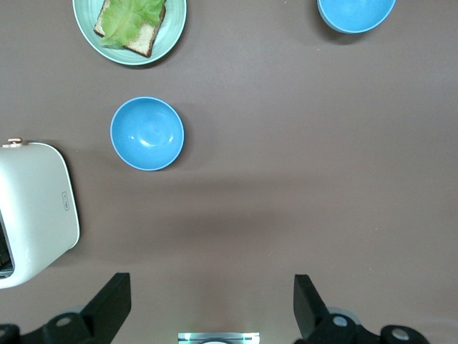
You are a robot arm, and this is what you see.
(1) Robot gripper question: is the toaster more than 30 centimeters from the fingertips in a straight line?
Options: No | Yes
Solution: Yes
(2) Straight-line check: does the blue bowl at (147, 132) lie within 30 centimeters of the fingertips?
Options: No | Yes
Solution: No
